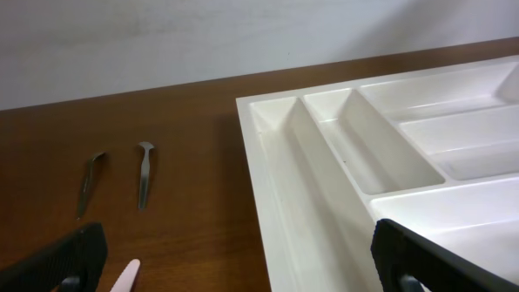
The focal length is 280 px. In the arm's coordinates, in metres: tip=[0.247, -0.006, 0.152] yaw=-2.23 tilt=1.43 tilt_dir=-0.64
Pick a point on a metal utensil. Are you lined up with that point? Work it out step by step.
Metal utensil: pixel (144, 177)
Going straight down, the gripper lands: below the picture
Error right in the picture ≈ -0.145 m
Error up in the picture ≈ 0.214 m
Picture right, in the arm's axes = (cos(yaw), sin(yaw)) = (cos(-2.23), sin(-2.23)) = (-0.612, -0.790)
Picture up, in the arm's axes = (-sin(yaw), cos(yaw)) = (0.790, -0.612)
Move = error right · picture right + error up · picture up = -0.145 · (-0.612, -0.790) + 0.214 · (0.790, -0.612) = (0.258, -0.016) m
Target = tip + move = (0.247, -0.006) + (0.258, -0.016) = (0.505, -0.022) m
Length of the move = √(0.258² + (-0.016)²) = 0.258 m
Lined up (within 0.02 m)? 0.258 ≥ 0.02, so no
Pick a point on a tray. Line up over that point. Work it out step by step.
Tray: pixel (392, 146)
Going straight down, the gripper lands: below the picture
Error right in the picture ≈ 0.164 m
Error up in the picture ≈ 0.211 m
Picture right, in the arm's axes = (cos(yaw), sin(yaw)) = (cos(-2.23), sin(-2.23)) = (-0.612, -0.790)
Picture up, in the arm's axes = (-sin(yaw), cos(yaw)) = (0.790, -0.612)
Move = error right · picture right + error up · picture up = 0.164 · (-0.612, -0.790) + 0.211 · (0.790, -0.612) = (0.066, -0.259) m
Target = tip + move = (0.247, -0.006) + (0.066, -0.259) = (0.313, -0.265) m
Length of the move = √(0.066² + (-0.259)²) = 0.267 m
Lined up to begin with (within 0.02 m)? 0.267 ≥ 0.02, so no
